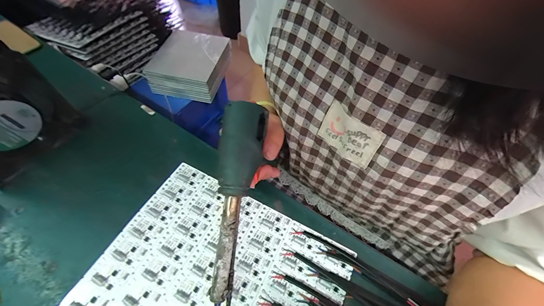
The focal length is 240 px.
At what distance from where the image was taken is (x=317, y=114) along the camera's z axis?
0.24 m

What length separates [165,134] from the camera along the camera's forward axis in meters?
0.35

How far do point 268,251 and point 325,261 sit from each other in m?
0.06

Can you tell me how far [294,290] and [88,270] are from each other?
0.679 ft

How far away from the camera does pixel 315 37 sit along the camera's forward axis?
226 millimetres

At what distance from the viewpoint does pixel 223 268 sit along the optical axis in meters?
0.19

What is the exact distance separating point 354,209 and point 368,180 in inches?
2.71

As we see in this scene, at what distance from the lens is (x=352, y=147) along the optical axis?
0.22m

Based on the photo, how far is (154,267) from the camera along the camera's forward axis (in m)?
0.24

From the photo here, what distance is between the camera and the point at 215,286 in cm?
18.8

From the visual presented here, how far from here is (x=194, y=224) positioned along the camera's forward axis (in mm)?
268

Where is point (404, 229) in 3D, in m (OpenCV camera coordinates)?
(0.145, 0.084, 0.261)

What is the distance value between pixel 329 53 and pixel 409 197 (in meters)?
0.15

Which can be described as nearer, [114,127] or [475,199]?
[475,199]

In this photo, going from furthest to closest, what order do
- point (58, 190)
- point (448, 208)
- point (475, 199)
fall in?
point (58, 190)
point (448, 208)
point (475, 199)

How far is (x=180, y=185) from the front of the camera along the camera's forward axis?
0.961 feet

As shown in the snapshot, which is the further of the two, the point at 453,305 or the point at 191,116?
the point at 191,116

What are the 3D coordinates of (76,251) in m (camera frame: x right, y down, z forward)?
(-0.202, 0.101, 0.246)

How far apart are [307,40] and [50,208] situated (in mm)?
335

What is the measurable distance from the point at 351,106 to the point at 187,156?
0.710ft

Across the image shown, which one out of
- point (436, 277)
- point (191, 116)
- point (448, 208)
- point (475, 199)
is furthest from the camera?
point (191, 116)

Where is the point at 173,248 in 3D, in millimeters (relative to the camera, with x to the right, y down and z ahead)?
(-104, 101, 253)

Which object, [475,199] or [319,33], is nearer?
[475,199]
